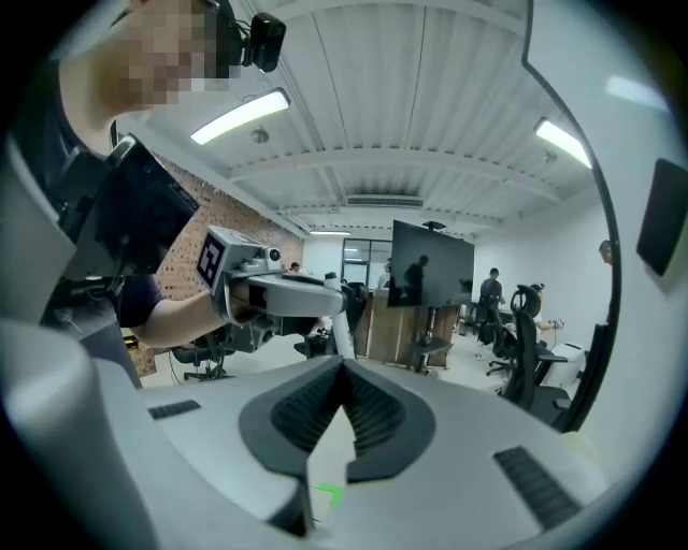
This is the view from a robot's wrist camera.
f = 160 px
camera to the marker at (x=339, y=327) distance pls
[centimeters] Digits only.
15.6

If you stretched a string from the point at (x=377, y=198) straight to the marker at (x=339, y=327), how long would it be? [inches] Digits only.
117.2

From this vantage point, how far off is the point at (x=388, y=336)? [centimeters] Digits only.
186.4

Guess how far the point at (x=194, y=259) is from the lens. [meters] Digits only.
1.848

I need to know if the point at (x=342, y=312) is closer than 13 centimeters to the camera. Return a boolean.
false

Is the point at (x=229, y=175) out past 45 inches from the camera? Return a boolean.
true

